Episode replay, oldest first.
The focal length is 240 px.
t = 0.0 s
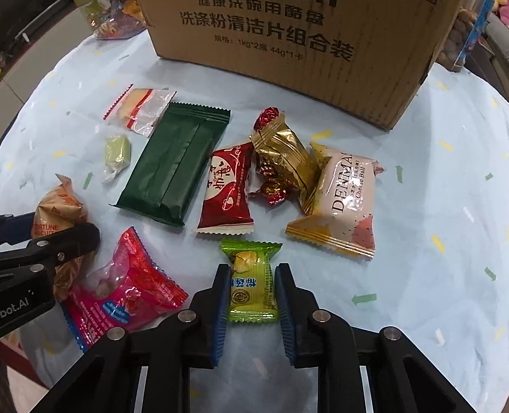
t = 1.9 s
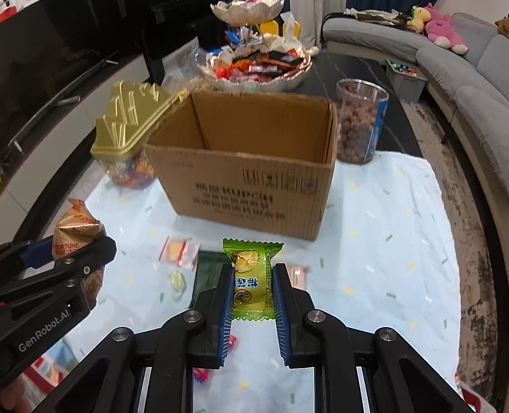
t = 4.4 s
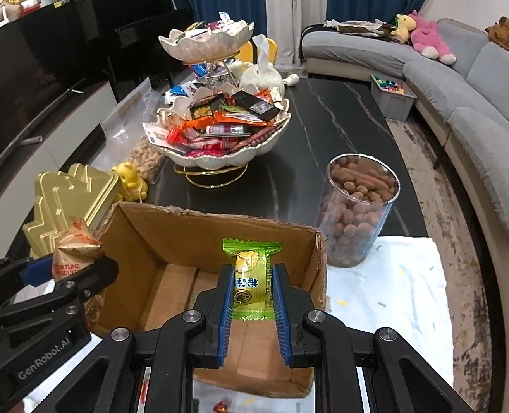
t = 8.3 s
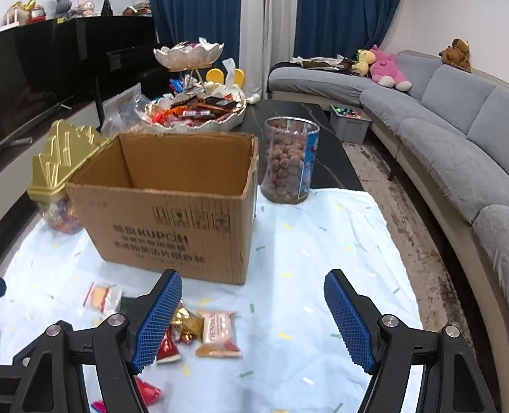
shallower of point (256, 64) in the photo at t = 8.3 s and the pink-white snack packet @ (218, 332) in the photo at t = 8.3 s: the pink-white snack packet @ (218, 332) in the photo at t = 8.3 s
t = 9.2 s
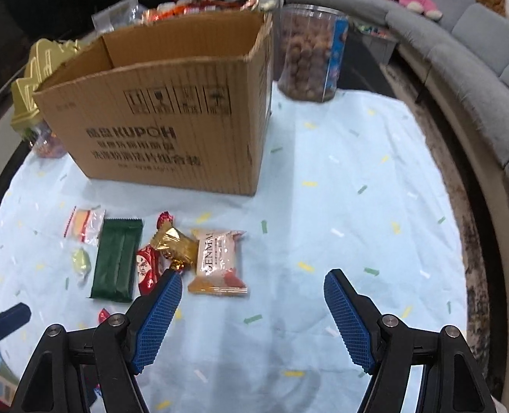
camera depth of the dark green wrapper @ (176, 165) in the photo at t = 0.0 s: 0.14 m
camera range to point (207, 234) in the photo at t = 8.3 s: 0.24 m
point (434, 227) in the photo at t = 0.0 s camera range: 0.13 m
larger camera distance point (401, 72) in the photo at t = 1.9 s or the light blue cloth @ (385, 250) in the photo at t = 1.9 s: point (401, 72) in the photo at t = 1.9 s
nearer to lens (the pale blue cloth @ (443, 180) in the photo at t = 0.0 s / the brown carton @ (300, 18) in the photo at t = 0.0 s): the brown carton
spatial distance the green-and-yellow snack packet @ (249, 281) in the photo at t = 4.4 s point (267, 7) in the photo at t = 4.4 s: 2.45 m
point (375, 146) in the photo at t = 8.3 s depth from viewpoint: 1.61 m
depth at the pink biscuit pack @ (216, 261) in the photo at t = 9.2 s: 0.19 m
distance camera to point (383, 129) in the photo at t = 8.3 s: 1.30 m
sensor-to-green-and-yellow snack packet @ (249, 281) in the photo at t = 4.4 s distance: 0.11 m
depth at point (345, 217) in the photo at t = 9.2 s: 0.23 m
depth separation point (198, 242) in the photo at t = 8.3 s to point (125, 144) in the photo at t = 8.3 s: 0.09 m
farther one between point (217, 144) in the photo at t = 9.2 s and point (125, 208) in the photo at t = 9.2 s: point (125, 208) in the photo at t = 9.2 s
